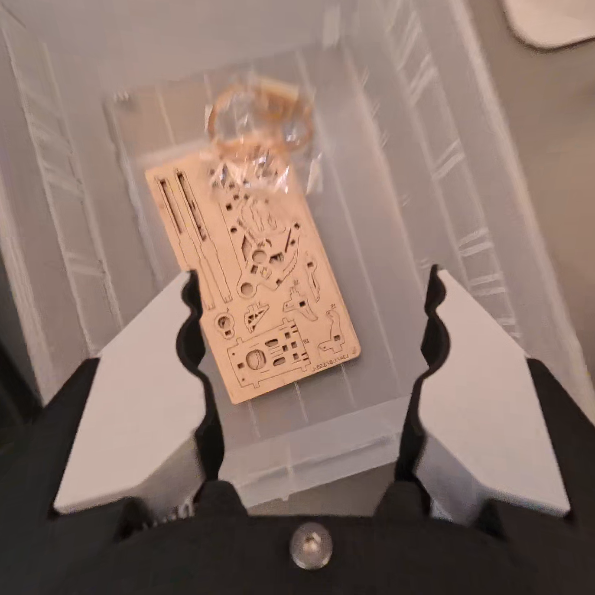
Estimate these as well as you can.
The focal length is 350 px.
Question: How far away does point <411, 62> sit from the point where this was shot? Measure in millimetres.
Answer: Roughly 189 mm from the viewpoint.

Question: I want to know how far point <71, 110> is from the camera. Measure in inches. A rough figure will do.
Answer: Close to 9 in.

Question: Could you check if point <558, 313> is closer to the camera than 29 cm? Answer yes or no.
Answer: Yes.

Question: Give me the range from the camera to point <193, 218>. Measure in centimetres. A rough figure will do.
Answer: Depth: 24 cm.

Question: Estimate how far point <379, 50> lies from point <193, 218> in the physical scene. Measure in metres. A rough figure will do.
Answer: About 0.16 m.

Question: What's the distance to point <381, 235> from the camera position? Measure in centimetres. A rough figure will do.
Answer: Roughly 25 cm.

